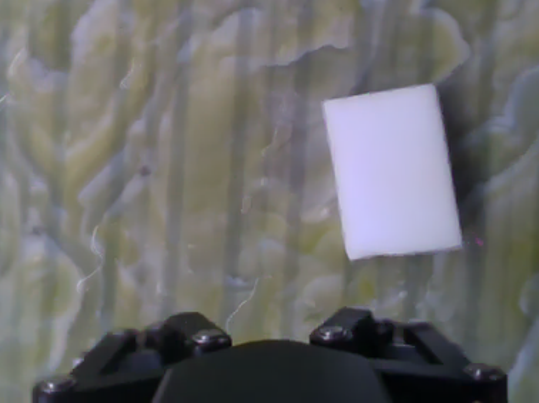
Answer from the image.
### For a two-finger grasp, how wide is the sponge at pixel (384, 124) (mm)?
It's about 67mm across.

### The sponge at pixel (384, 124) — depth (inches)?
Estimated at 15.0in.

